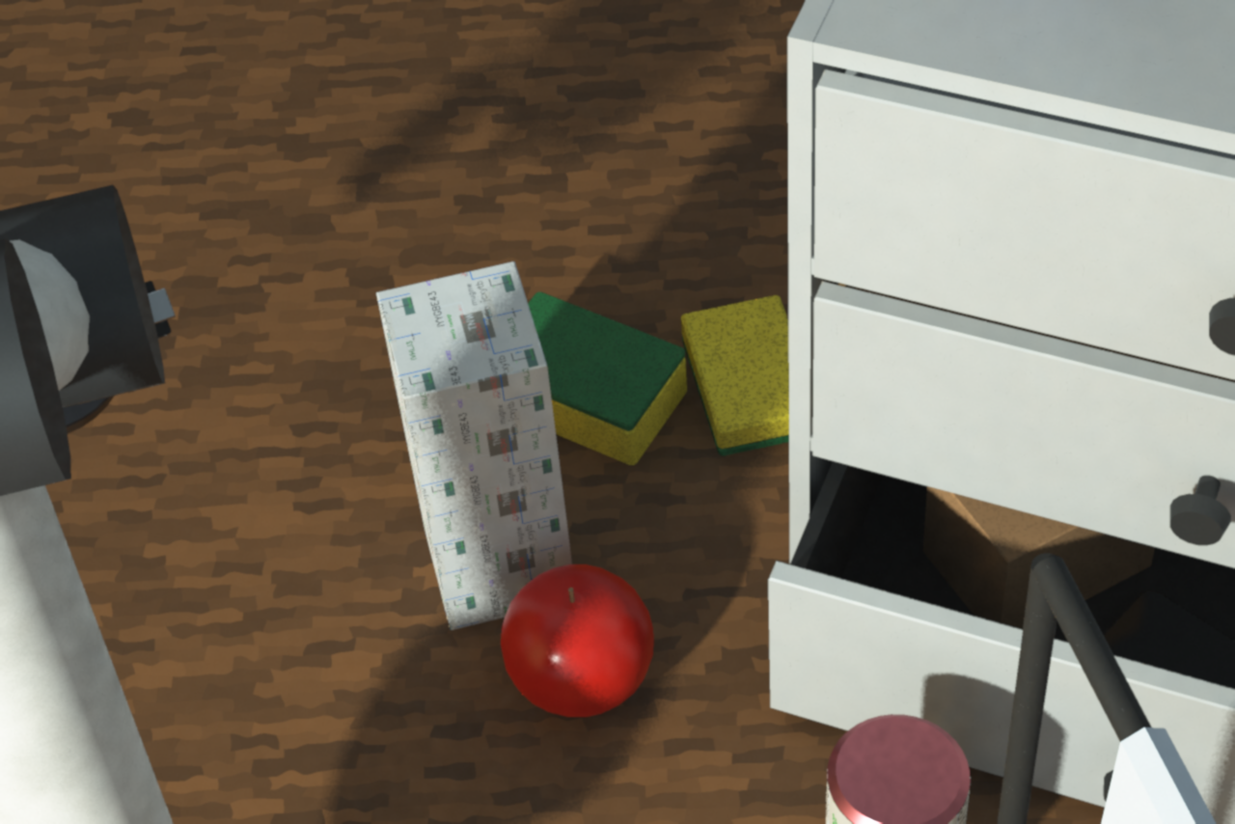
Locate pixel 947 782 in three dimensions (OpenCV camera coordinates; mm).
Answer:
(152, 170, 1105)

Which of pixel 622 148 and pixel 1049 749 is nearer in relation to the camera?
pixel 1049 749

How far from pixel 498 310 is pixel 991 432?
0.824 ft

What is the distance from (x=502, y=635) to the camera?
126.1 cm

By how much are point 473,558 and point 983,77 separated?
42.8 centimetres

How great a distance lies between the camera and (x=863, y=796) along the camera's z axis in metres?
1.103

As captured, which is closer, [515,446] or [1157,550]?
[515,446]

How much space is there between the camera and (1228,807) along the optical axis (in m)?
1.172

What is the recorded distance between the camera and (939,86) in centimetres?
99.3

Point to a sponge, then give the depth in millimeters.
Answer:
(607, 378), 1377 millimeters

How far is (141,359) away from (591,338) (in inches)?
19.05

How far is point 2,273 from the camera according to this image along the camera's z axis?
2.521 ft

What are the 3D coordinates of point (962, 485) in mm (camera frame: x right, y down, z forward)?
(168, 36, 1171)

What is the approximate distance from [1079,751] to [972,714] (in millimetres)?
55

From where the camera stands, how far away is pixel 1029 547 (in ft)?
4.007

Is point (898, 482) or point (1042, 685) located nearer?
point (1042, 685)

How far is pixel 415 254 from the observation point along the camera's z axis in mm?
1500

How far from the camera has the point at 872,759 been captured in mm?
1114
